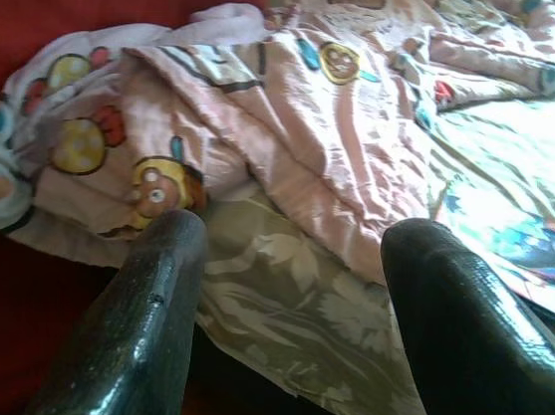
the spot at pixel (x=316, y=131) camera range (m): 0.455
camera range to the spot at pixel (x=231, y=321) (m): 0.492
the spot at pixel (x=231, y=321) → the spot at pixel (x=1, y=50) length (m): 0.397
